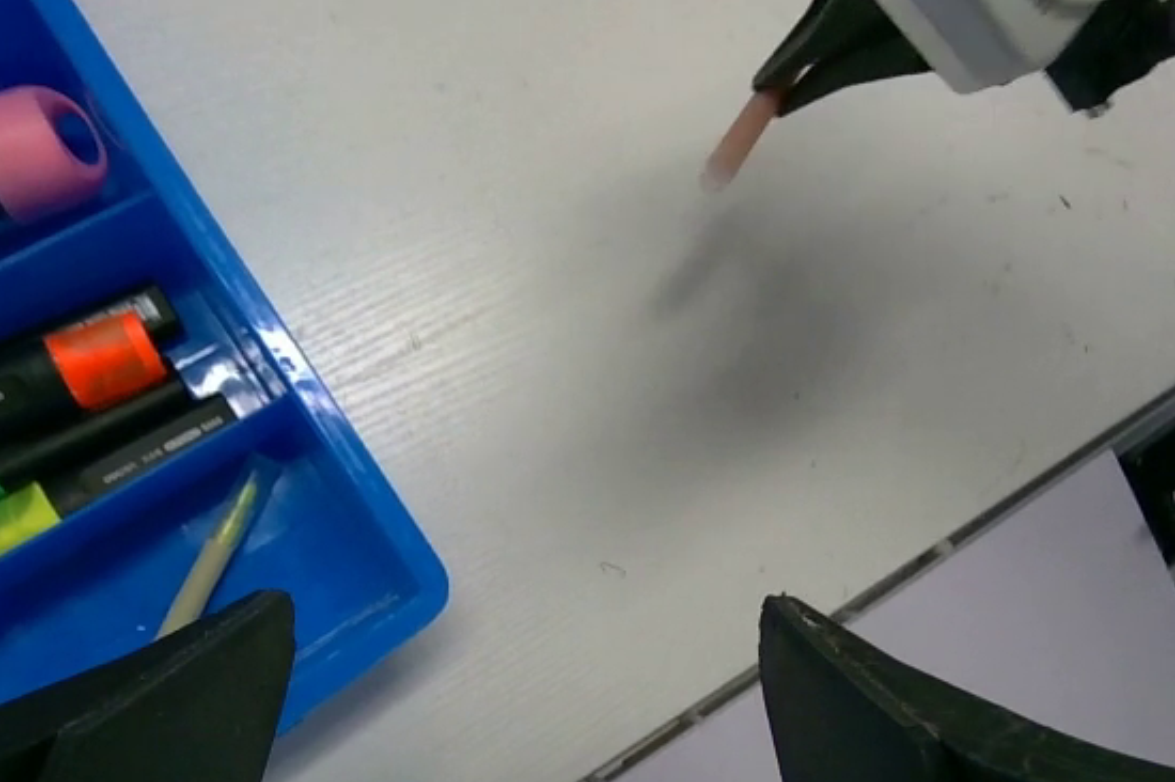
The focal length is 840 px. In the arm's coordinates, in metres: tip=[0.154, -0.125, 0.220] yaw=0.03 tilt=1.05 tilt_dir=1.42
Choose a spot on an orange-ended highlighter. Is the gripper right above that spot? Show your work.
Orange-ended highlighter: pixel (90, 366)
Where the gripper would land: (420, 620)
Offset right in the picture ≈ -0.113 m
Offset up in the picture ≈ 0.089 m
Picture right, in the arm's axes = (cos(yaw), sin(yaw)) = (cos(0.03), sin(0.03)) = (1.000, 0.030)
Picture up, in the arm's axes = (-sin(yaw), cos(yaw)) = (-0.030, 1.000)
Move = offset right · picture right + offset up · picture up = -0.113 · (1.000, 0.030) + 0.089 · (-0.030, 1.000) = (-0.116, 0.086) m
Goal = tip + move = (0.154, -0.125) + (-0.116, 0.086) = (0.038, -0.039) m
Distance to move = √((-0.116)² + 0.086²) = 0.144 m
Lined up (within 0.02 m)? 0.144 ≥ 0.02, so no
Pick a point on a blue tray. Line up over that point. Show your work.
Blue tray: pixel (77, 597)
Where the gripper would land: (420, 620)
Offset right in the picture ≈ -0.119 m
Offset up in the picture ≈ 0.009 m
Picture right, in the arm's axes = (cos(yaw), sin(yaw)) = (cos(0.03), sin(0.03)) = (1.000, 0.030)
Picture up, in the arm's axes = (-sin(yaw), cos(yaw)) = (-0.030, 1.000)
Move = offset right · picture right + offset up · picture up = -0.119 · (1.000, 0.030) + 0.009 · (-0.030, 1.000) = (-0.119, 0.005) m
Goal = tip + move = (0.154, -0.125) + (-0.119, 0.005) = (0.035, -0.120) m
Distance to move = √((-0.119)² + 0.005²) = 0.119 m
Lined up to begin with (within 0.02 m)? 0.119 ≥ 0.02, so no
